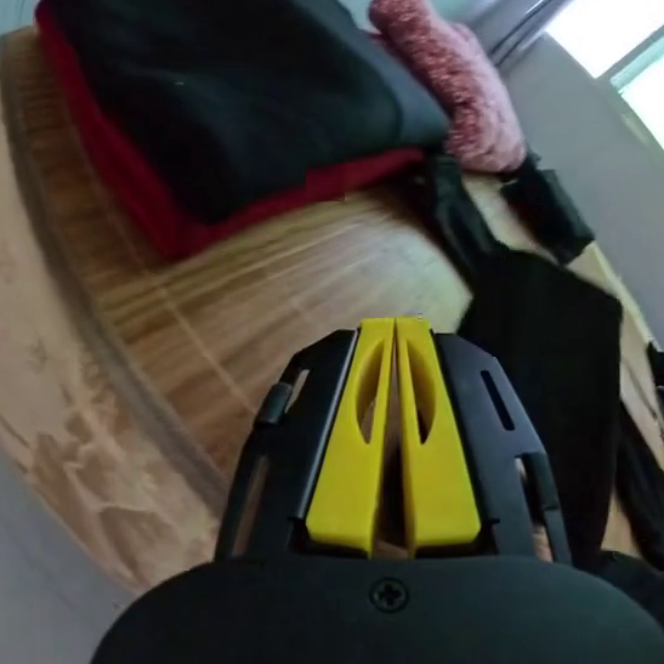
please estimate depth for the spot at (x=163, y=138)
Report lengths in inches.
Approximately 5.7 inches.
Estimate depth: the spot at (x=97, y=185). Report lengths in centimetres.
Approximately 18.0 centimetres.
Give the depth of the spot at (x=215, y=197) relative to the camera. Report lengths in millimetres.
Approximately 151 millimetres.
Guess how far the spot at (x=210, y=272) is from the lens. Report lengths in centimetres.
Approximately 20.1 centimetres.
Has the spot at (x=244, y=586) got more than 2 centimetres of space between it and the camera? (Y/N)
Y.
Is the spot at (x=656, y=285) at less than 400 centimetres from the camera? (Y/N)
Y.
